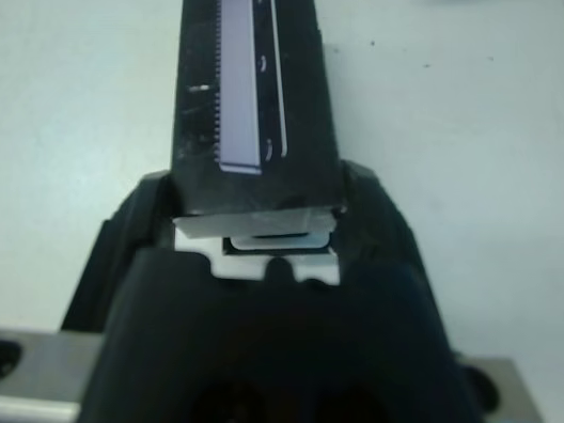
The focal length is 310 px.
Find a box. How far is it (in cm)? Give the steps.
Position in the image: (256, 172)
Endpoints: (175, 106), (328, 96)
Span in the image = sqrt((328 - 175)^2 + (106 - 96)^2) = 153 px
Real span ≈ 5.5 cm
Distance = focal length * real span / span in the image = 310 * 5.5 / 153 = 11.1 cm
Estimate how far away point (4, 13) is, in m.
0.189
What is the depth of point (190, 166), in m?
0.105
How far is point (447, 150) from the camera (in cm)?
16.3
